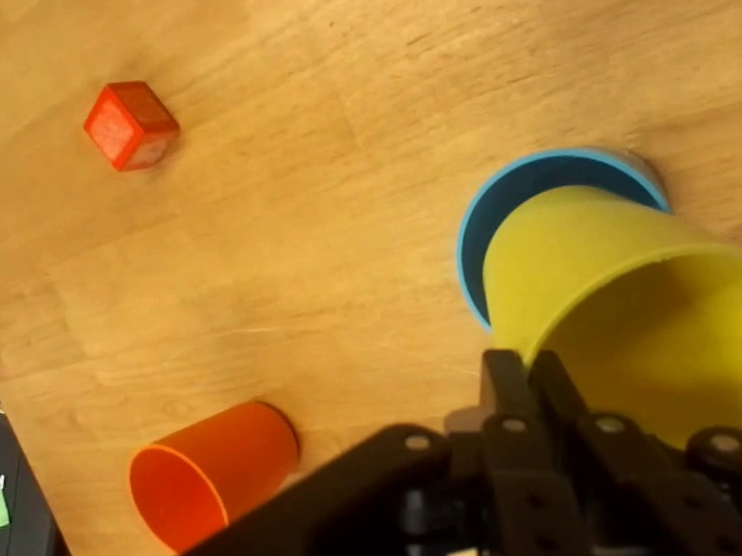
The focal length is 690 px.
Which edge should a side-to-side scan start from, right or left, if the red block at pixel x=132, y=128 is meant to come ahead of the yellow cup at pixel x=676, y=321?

left

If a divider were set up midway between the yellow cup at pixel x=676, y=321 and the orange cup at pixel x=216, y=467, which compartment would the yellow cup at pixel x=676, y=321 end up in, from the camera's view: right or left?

right

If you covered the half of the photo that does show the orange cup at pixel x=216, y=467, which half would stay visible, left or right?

right

